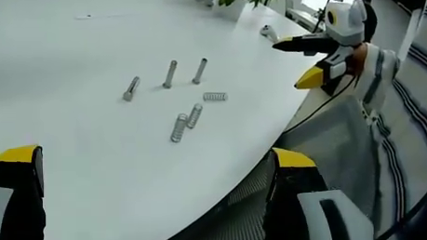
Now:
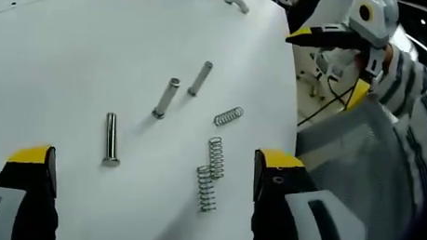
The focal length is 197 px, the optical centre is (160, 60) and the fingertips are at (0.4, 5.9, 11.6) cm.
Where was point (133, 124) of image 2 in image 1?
[149, 86]
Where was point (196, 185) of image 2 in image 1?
[174, 127]
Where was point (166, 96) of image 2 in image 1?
[170, 73]
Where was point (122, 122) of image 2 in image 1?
[142, 84]
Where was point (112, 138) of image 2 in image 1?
[133, 88]
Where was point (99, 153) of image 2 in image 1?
[121, 93]
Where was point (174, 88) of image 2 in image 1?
[173, 66]
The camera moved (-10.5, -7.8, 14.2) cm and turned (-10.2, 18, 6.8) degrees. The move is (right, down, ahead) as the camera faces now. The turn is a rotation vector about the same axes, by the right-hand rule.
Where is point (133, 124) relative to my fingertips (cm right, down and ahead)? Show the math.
In image 1: (149, 86)
Lens distortion: small
Corrected for the turn = (149, 86) rotated by (10.2, -18, -6.8) degrees = (85, 56)
Disparity in y = 56 - 124 = -68 px
Pixels from centre = 56 - 60 = -4 px
Depth = (focal length * move down - pixels from centre * move ahead) / disparity = (197 * (-7.8) - (-4) * 14.2) / (-68) = (-1536.6 - (-56.8)) / (-68) = -1479.8 / (-68) = 21.8 cm
Right of the camera ≈ -3.1 cm
Down from the camera ≈ 7.3 cm
From the fingertips = (right, down, depth) - fingertips = (-3.1, 7.3, 21.8) - (0.4, 5.9, 11.6) = (-3.5, 1.4, 10.2) cm
Would the fingertips close on that exact spot? no
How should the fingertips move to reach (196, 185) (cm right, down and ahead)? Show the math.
In image 1: (174, 127)
Lens distortion: too large to triangulate
Estimated depth ≈ 17.6 cm
Right of the camera ≈ 3.9 cm
Down from the camera ≈ 13.3 cm
From the fingertips = (right, down, depth) - fingertips = (3.9, 13.3, 17.6) - (0.4, 5.9, 11.6) = (3.5, 7.4, 6.0) cm
Would the fingertips close on that exact spot? no
